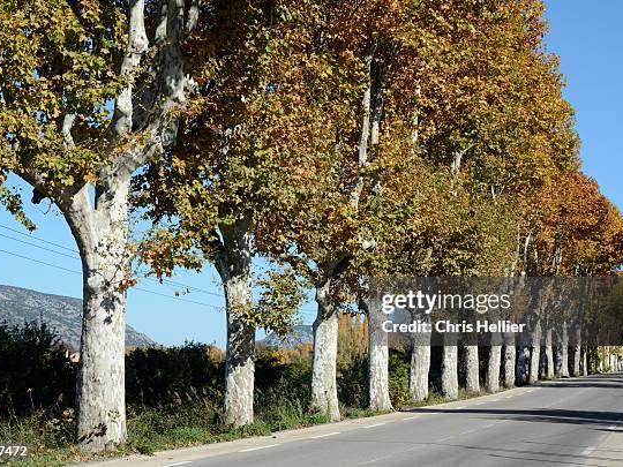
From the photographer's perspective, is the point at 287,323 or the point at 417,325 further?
the point at 417,325

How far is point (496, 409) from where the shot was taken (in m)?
30.9

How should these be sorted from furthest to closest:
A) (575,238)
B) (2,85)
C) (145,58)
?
(575,238), (145,58), (2,85)

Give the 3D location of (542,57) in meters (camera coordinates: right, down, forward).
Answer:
(11.57, -8.83, 45.96)

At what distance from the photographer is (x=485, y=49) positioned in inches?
1323

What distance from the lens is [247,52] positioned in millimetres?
18663

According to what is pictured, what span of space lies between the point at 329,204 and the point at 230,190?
4278mm

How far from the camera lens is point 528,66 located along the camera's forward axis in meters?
42.7

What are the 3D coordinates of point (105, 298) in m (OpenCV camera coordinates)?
(-3.79, 1.19, 16.85)

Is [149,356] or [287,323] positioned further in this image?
[149,356]

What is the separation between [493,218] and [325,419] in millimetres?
14266

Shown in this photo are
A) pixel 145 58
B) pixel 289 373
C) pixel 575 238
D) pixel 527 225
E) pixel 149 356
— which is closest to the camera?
pixel 145 58

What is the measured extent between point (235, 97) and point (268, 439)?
7.35 meters

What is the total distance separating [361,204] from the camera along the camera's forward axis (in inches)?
1059

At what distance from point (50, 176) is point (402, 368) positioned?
96.0 ft

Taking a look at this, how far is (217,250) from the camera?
22.4m

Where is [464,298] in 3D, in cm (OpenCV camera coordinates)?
(665, 281, 3996)

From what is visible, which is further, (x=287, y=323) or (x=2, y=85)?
(x=287, y=323)

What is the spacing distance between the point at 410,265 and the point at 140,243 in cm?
1957

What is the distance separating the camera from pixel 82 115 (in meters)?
16.0

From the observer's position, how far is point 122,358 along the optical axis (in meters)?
17.1

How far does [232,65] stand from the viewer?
19.1m

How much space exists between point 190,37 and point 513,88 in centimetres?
2246
